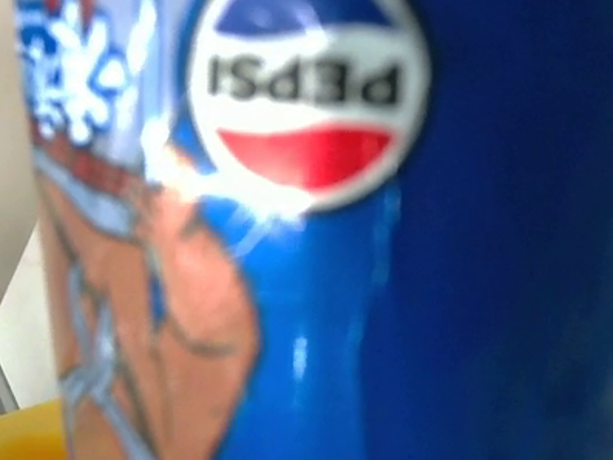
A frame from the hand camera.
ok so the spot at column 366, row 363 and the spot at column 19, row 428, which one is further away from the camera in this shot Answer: the spot at column 19, row 428
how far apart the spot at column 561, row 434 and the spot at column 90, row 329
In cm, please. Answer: 4.3 cm
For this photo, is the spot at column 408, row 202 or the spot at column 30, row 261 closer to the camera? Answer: the spot at column 408, row 202
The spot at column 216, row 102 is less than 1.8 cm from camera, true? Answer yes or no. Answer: no
